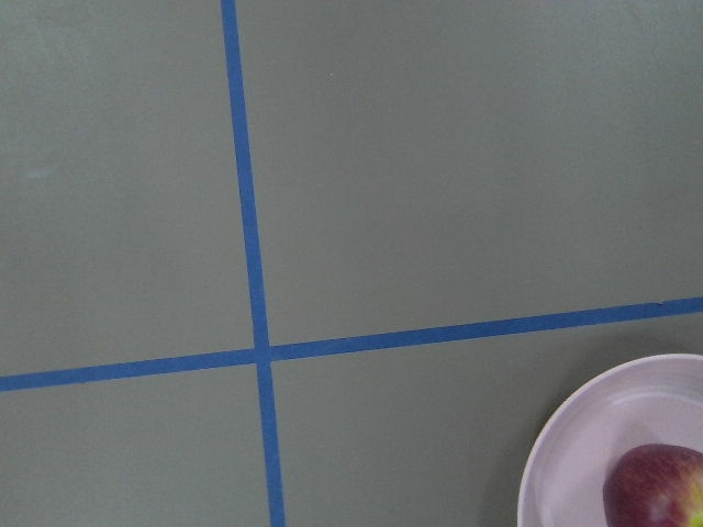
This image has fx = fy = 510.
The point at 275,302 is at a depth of 347 mm.
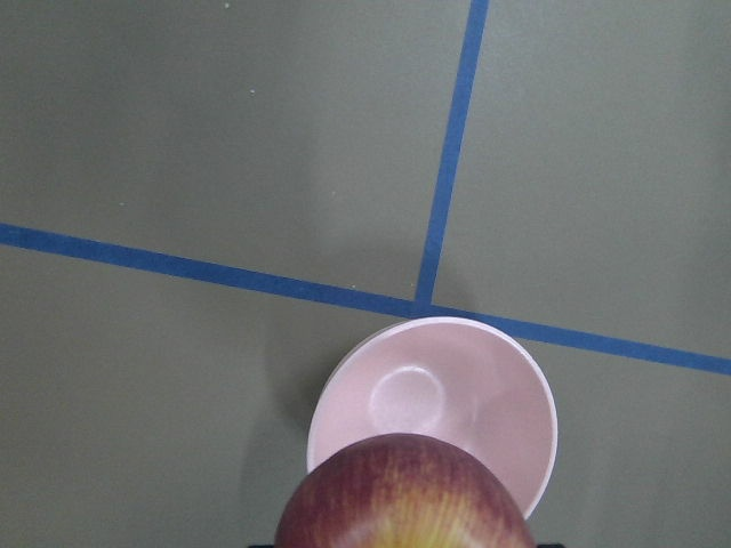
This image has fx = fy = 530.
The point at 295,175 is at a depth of 282 mm.
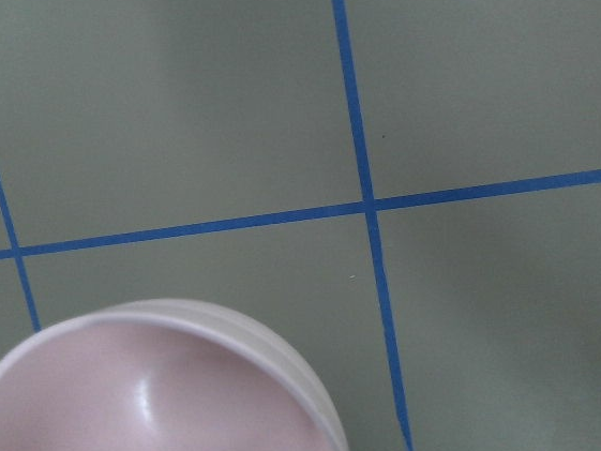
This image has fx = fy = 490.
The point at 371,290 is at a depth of 443 mm.
